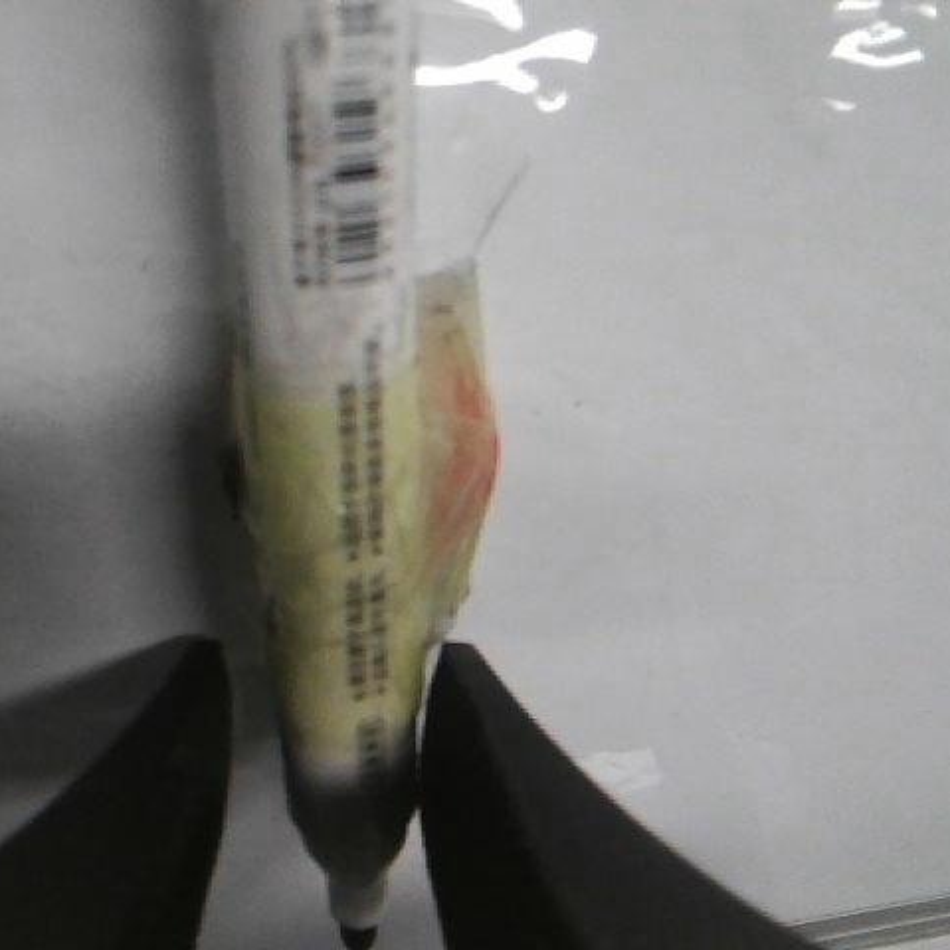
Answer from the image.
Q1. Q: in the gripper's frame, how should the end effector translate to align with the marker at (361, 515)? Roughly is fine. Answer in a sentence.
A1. The in-plane displacement between the gripper axis and the marker at (361, 515) amounts to 0 cm right and 3 cm up.

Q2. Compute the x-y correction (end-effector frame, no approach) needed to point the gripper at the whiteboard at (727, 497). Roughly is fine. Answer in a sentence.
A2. In its own frame, the gripper should go toward the whiteboard at (727, 497) by 5 cm right and 2 cm up.

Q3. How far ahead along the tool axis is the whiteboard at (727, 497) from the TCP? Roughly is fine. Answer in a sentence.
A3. The approach-axis offset between the TCP and the whiteboard at (727, 497) is 2 cm.

